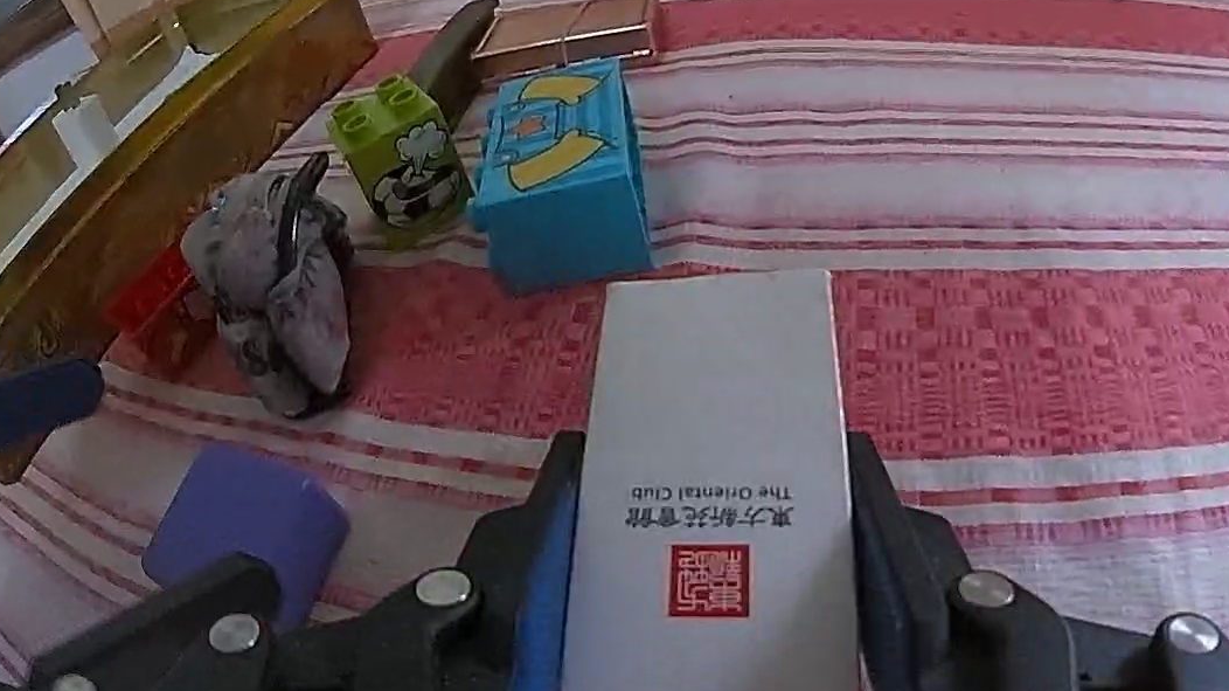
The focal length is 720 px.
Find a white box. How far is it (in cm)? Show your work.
Position in the image: (715, 455)
Endpoints: (579, 508), (849, 500)
Apparent size = √((849 − 579)² + (508 − 500)²) = 270 px
Physical size ≈ 3.9 cm
Distance = focal length × physical size ÷ apparent size = 720 × 3.9 ÷ 270 = 10.4 cm
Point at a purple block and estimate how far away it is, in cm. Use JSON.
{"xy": [235, 503], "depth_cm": 12.3}
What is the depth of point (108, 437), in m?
0.164
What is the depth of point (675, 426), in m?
0.108
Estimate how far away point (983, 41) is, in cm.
25.0
